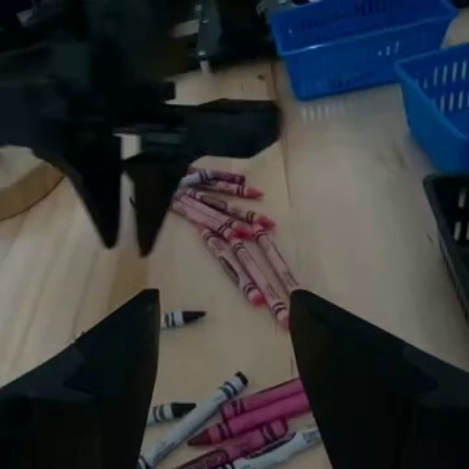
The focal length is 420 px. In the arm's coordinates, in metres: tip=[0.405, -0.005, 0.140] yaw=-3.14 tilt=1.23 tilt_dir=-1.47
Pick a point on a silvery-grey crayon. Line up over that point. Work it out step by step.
Silvery-grey crayon: pixel (232, 386)
Spot straight below the gripper: below the picture
Gap right in the picture ≈ -0.022 m
Gap up in the picture ≈ 0.055 m
Picture right, in the arm's axes = (cos(yaw), sin(yaw)) = (cos(-3.14), sin(-3.14)) = (-1.000, -0.002)
Picture up, in the arm's axes = (-sin(yaw), cos(yaw)) = (0.002, -1.000)
Move = gap right × picture right + gap up × picture up = -0.022 × (-1.000, -0.002) + 0.055 × (0.002, -1.000) = (0.022, -0.055) m
New position = tip + move = (0.405, -0.005) + (0.022, -0.055) = (0.427, -0.060) m
Distance to move = √(0.022² + (-0.055)²) = 0.059 m
Lined up before the move (within 0.02 m)? 0.059 ≥ 0.02, so no
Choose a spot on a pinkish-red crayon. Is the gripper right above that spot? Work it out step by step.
Pinkish-red crayon: pixel (263, 435)
Spot straight below the gripper: below the picture
Gap right in the picture ≈ -0.008 m
Gap up in the picture ≈ 0.027 m
Picture right, in the arm's axes = (cos(yaw), sin(yaw)) = (cos(-3.14), sin(-3.14)) = (-1.000, -0.002)
Picture up, in the arm's axes = (-sin(yaw), cos(yaw)) = (0.002, -1.000)
Move = gap right × picture right + gap up × picture up = -0.008 × (-1.000, -0.002) + 0.027 × (0.002, -1.000) = (0.008, -0.027) m
New position = tip + move = (0.405, -0.005) + (0.008, -0.027) = (0.413, -0.032) m
Distance to move = √(0.008² + (-0.027)²) = 0.028 m
Lined up (within 0.02 m)? 0.028 ≥ 0.02, so no
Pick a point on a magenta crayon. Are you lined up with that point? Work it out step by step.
Magenta crayon: pixel (289, 405)
Spot straight below the gripper: below the picture
Gap right in the picture ≈ 0.007 m
Gap up in the picture ≈ 0.040 m
Picture right, in the arm's axes = (cos(yaw), sin(yaw)) = (cos(-3.14), sin(-3.14)) = (-1.000, -0.002)
Picture up, in the arm's axes = (-sin(yaw), cos(yaw)) = (0.002, -1.000)
Move = gap right × picture right + gap up × picture up = 0.007 × (-1.000, -0.002) + 0.040 × (0.002, -1.000) = (-0.007, -0.040) m
New position = tip + move = (0.405, -0.005) + (-0.007, -0.040) = (0.398, -0.045) m
Distance to move = √((-0.007)² + (-0.040)²) = 0.041 m
Lined up (within 0.02 m)? 0.041 ≥ 0.02, so no
